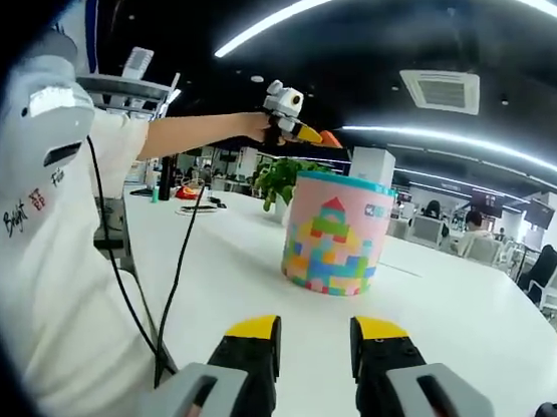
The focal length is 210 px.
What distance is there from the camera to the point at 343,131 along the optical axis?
4763 millimetres

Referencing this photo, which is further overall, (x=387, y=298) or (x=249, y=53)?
(x=249, y=53)

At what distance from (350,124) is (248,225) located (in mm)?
4219

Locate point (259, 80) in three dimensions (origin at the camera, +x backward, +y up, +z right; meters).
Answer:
(-3.189, 2.236, -0.401)

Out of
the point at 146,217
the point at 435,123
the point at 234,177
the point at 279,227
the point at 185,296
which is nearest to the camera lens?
the point at 185,296

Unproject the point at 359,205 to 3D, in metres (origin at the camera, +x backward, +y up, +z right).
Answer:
(-0.319, 0.005, 0.130)

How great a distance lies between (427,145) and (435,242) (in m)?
3.100

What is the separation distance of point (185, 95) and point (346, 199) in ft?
16.769

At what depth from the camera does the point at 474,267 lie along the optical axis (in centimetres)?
61.6

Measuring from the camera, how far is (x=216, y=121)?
1.489 ft

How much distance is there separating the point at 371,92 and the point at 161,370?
11.573ft

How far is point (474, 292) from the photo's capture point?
355 mm

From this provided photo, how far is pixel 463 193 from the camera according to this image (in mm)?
4032

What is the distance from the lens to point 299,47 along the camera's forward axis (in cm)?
210.6

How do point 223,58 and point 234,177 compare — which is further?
point 234,177

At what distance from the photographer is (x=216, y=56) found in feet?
7.678

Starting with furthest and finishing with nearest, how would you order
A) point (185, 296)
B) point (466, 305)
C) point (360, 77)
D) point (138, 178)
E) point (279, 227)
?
point (360, 77) > point (138, 178) > point (279, 227) > point (466, 305) > point (185, 296)

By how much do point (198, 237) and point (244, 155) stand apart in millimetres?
5515

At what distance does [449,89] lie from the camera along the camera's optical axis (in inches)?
60.24

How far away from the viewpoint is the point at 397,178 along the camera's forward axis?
5.116 metres

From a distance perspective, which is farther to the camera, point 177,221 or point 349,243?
point 177,221

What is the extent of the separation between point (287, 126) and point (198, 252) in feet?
1.075

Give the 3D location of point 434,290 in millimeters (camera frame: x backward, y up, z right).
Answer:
(-378, -197, 372)
